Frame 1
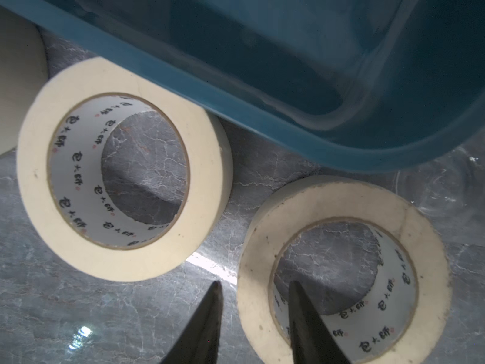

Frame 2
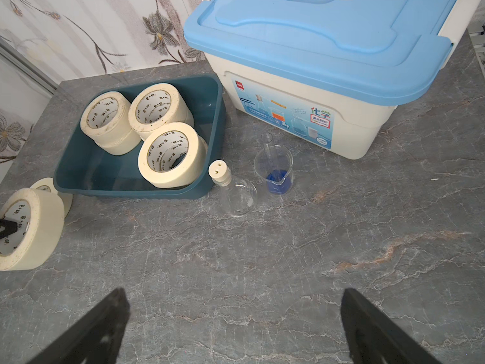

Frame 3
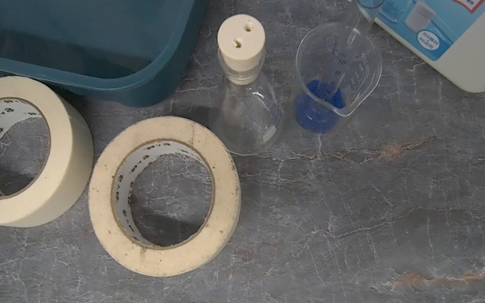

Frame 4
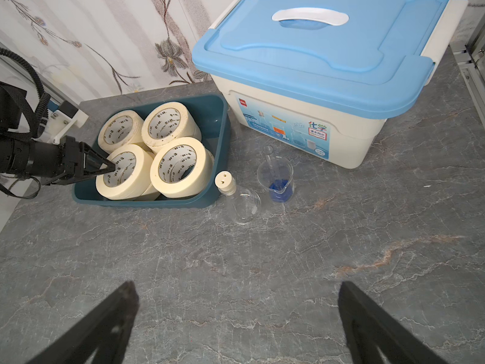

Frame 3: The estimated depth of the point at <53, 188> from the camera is 9.8 inches.
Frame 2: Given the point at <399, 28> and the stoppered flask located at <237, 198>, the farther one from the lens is the stoppered flask located at <237, 198>.
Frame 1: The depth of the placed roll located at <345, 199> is 4.1 inches.
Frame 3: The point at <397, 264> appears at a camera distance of 10.3 inches.
